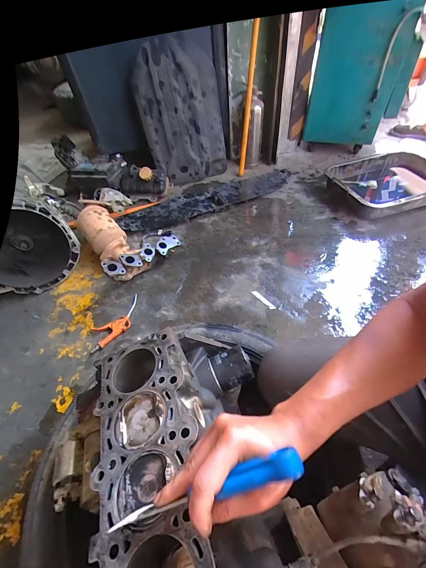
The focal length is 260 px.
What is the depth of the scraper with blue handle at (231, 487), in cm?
24.6
